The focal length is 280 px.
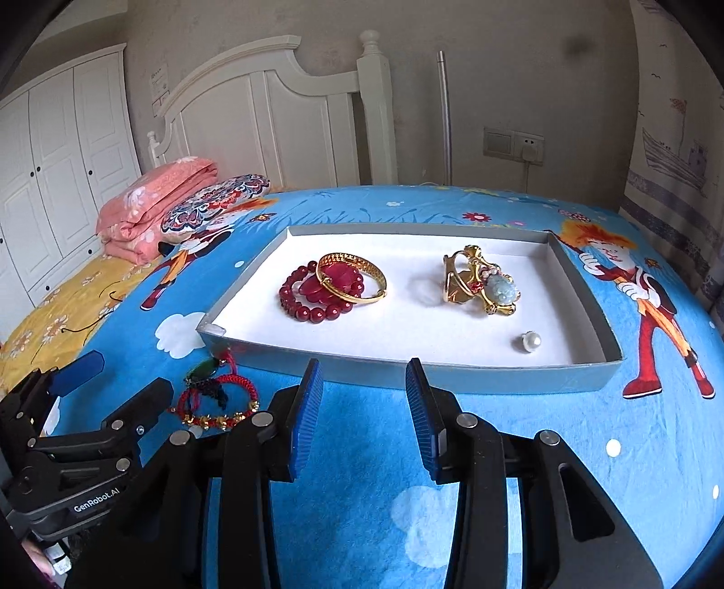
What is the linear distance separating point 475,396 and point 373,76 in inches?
31.48

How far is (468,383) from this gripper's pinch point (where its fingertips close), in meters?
0.061

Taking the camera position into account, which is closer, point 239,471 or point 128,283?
point 239,471

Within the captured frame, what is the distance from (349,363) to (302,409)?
0.069 metres

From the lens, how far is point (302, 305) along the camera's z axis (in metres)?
0.228

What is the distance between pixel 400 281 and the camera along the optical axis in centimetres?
24.6

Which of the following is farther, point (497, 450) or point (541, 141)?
point (541, 141)

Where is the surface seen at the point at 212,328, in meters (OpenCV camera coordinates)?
(-0.105, 0.020, 0.173)

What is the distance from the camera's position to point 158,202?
0.820m

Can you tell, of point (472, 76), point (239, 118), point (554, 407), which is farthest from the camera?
point (239, 118)

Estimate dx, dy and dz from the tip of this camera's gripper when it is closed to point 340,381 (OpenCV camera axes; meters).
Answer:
(-0.016, 0.015, 0.041)

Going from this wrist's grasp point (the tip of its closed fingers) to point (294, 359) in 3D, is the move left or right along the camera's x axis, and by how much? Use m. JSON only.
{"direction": "left", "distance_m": 0.043}

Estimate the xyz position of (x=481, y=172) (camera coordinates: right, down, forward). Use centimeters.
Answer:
(33.8, -36.7, 69.7)

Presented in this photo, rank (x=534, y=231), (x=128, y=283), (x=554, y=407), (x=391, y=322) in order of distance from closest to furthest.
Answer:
1. (x=554, y=407)
2. (x=391, y=322)
3. (x=534, y=231)
4. (x=128, y=283)

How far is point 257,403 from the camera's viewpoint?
16.1 centimetres

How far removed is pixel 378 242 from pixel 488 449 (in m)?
0.244

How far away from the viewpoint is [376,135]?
0.702 m

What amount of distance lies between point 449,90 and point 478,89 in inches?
3.22

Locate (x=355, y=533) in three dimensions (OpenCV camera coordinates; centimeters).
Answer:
(-0.4, 11.2, 10.0)

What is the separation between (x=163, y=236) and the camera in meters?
0.655

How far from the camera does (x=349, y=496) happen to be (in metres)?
0.116

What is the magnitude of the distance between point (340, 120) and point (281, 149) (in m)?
0.270

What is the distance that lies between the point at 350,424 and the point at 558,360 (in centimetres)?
14.7

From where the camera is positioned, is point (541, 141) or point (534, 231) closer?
point (534, 231)

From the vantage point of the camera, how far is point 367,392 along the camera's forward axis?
0.167 metres

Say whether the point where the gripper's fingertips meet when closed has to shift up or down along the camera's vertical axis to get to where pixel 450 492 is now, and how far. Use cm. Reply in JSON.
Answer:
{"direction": "down", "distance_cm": 6.0}

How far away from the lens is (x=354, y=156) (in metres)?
0.791
